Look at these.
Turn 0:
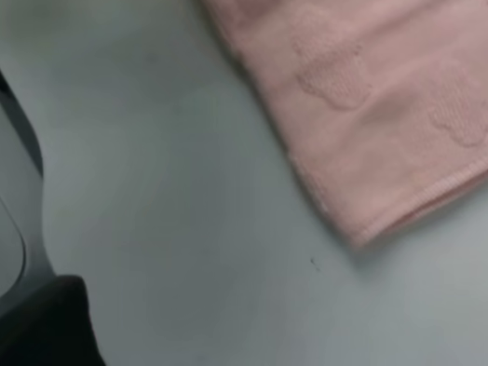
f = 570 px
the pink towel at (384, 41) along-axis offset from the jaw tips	14.6 cm
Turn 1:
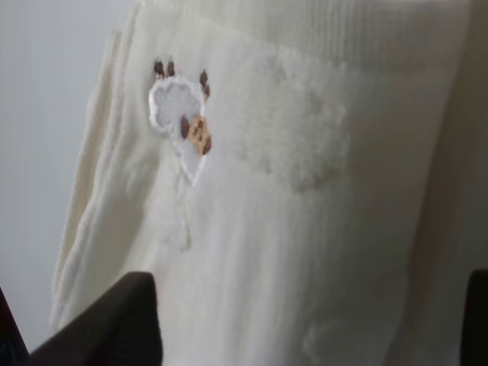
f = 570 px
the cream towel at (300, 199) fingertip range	1.9 cm
